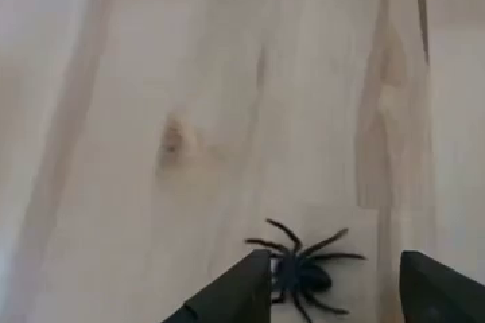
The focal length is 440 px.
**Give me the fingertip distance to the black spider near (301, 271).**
0.016 m

